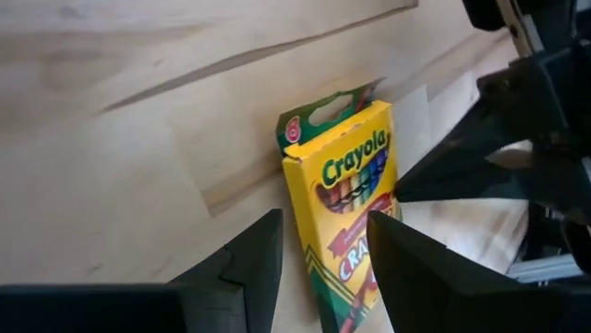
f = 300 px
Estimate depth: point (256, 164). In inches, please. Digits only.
4.4
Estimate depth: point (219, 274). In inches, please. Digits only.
2.4
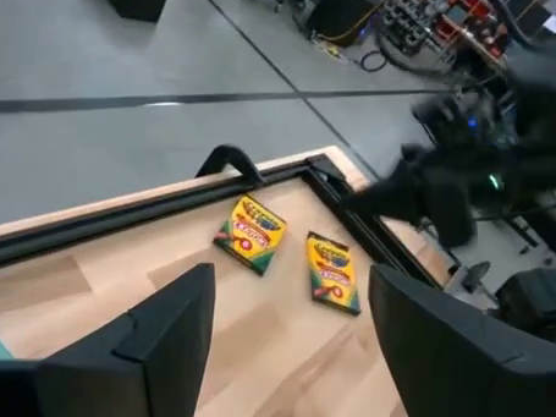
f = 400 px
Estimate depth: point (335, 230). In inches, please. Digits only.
23.9
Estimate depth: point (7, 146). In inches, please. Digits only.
55.1
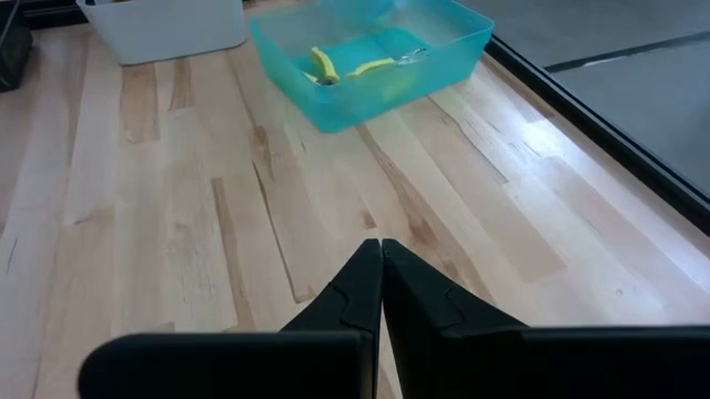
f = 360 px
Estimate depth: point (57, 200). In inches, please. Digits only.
13.3
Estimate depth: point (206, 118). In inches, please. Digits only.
16.5
